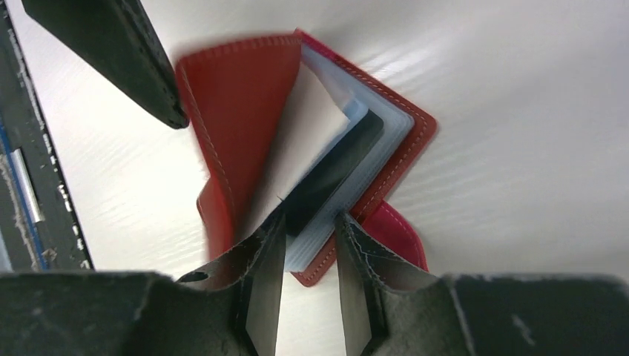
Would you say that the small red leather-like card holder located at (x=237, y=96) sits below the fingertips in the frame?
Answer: No.
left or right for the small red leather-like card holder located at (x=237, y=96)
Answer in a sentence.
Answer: For alignment with the small red leather-like card holder located at (x=237, y=96), the direction of travel is left.
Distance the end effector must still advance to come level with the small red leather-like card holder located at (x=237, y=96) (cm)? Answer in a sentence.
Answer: To be level with the small red leather-like card holder located at (x=237, y=96), the gripper must still advance 1.2 cm.
